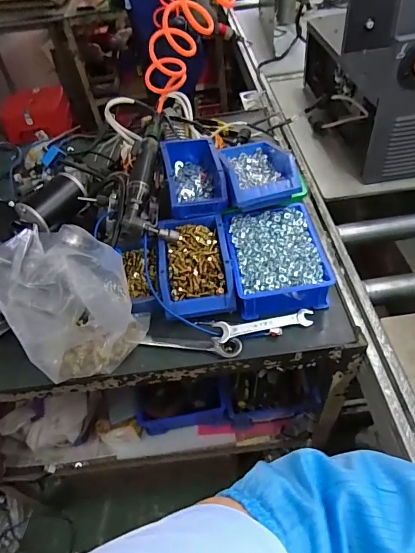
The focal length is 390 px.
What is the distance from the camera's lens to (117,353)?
59.3 centimetres

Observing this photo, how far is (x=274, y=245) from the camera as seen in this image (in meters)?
0.633

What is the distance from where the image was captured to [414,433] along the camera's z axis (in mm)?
493

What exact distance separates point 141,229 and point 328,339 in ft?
1.126

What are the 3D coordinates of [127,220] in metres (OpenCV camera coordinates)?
(-0.129, -0.090, 0.624)

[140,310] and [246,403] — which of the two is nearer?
[140,310]

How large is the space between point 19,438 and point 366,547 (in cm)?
87.1

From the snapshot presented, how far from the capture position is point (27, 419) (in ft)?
2.818

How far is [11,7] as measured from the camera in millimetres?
2114

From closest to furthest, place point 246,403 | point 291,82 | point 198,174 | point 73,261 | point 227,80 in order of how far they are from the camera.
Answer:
point 73,261
point 198,174
point 246,403
point 291,82
point 227,80

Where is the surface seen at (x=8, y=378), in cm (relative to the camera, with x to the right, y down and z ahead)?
(-30.5, 15.7, 59.0)

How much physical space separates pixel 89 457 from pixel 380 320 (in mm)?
725

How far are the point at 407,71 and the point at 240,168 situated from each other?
0.316 metres

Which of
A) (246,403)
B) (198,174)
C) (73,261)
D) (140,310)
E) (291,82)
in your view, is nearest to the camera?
(73,261)

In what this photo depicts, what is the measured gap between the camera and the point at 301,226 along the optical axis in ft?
2.173

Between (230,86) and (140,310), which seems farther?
(230,86)

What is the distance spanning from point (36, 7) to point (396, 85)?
2284 mm

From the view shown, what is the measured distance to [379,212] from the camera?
114.0 cm

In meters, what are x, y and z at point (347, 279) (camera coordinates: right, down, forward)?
(0.244, 0.005, 0.673)

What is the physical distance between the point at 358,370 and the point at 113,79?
219.3cm

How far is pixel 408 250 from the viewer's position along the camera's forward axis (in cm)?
97.0

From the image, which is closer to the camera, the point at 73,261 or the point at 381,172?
the point at 73,261

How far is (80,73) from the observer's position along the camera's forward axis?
6.804 ft
